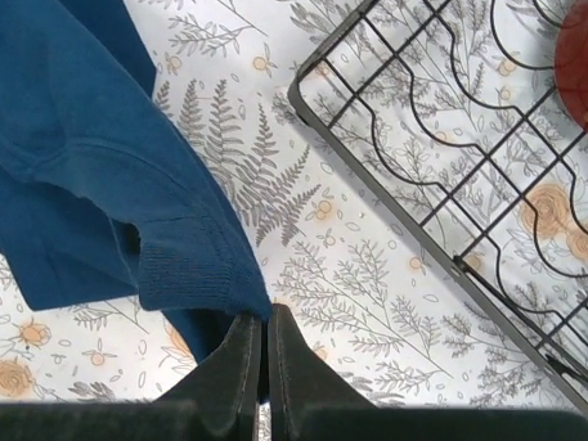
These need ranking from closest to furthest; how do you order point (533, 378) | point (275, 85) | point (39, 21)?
point (39, 21) < point (275, 85) < point (533, 378)

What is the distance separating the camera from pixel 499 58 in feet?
1.181

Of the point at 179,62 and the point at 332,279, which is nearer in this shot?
the point at 179,62

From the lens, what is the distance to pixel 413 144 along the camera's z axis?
1.182 feet

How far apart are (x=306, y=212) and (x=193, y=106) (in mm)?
106

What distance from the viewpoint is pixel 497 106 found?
36.3 cm

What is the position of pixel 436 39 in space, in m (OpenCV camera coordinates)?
(0.097, -0.123, 0.354)

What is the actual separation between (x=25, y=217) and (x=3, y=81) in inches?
3.31

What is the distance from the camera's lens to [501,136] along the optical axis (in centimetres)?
36.5

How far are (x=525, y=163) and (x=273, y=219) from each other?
18.4 centimetres

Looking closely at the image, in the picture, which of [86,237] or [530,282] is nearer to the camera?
[86,237]

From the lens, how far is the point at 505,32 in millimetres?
358

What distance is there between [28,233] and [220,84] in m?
0.159

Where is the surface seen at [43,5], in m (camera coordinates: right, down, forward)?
(-0.132, -0.113, 0.264)

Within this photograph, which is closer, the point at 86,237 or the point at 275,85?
the point at 86,237

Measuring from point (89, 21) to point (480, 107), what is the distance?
0.874 feet

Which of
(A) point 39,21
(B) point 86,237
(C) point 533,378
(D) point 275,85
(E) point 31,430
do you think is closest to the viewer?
(E) point 31,430

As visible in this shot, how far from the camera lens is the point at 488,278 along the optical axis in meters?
0.371

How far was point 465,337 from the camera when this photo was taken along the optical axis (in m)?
0.380

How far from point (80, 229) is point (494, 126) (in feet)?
0.953

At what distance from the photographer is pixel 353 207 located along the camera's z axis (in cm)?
36.1

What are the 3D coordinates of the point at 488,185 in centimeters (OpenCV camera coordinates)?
(13.8, -2.4, 36.8)

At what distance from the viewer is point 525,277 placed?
372 mm
